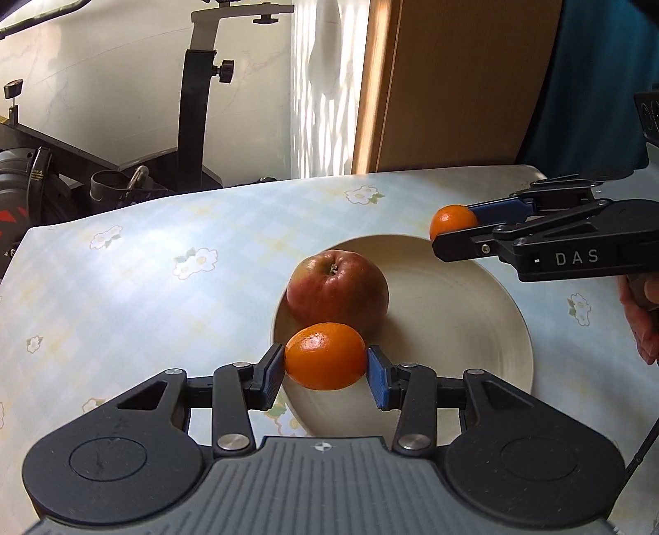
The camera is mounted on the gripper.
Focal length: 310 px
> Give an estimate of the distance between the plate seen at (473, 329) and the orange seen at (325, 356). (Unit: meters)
Somewhere around 0.152 metres.
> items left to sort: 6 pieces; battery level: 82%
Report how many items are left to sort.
There are 6 pieces left to sort.
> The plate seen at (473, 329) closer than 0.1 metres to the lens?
No.
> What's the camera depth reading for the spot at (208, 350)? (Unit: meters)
It's about 0.214 metres away.
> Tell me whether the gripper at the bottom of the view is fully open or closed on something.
It is closed on an orange fruit.
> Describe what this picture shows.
A gripper holds an orange fruit over a plate with an apple on it, while a second gripper at the right holds another orange fruit above a table with a floral cloth.
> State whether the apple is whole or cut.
Whole
